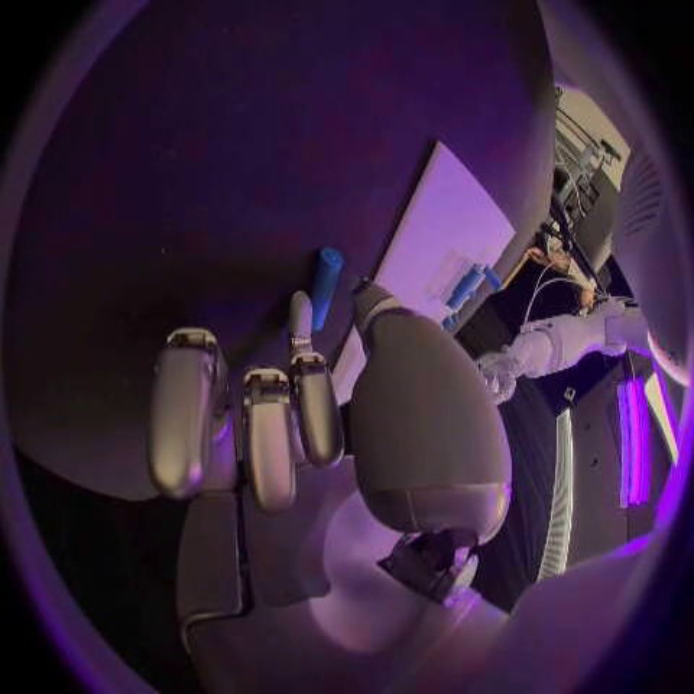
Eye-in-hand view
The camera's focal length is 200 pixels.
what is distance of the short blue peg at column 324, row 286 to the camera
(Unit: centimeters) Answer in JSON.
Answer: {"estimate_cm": 11.9}
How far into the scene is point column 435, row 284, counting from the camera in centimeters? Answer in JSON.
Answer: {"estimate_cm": 22.8}
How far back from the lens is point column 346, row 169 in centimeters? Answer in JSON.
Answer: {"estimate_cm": 8.3}
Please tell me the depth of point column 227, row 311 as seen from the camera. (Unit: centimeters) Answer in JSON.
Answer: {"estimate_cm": 10.3}
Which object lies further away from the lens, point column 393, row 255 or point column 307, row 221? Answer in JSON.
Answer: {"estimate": "point column 393, row 255"}
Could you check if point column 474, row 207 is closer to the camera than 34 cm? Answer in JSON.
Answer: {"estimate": true}
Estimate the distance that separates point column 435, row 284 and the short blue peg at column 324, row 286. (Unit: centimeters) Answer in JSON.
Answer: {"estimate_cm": 17.4}
